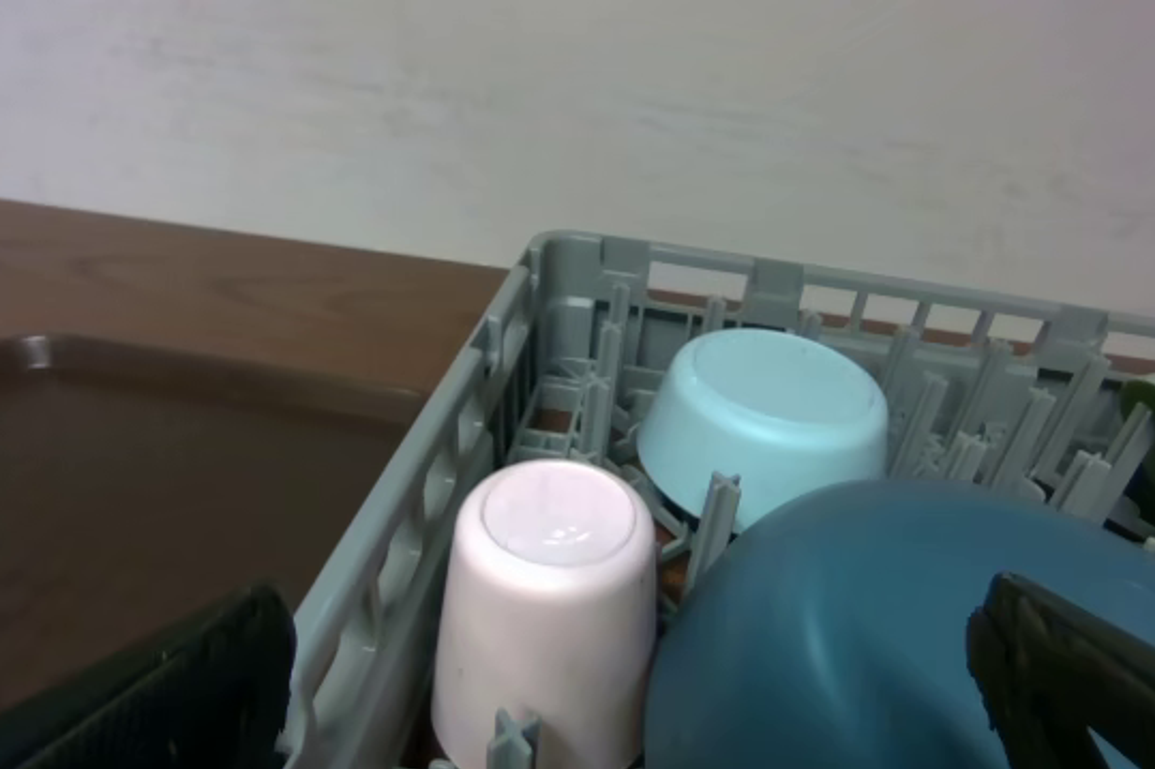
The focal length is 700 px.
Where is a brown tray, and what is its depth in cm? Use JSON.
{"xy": [159, 472], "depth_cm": 34.2}
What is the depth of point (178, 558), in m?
0.298
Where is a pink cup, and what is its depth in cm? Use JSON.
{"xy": [549, 607], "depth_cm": 18.0}
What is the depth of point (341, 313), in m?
0.513
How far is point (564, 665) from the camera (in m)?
0.186
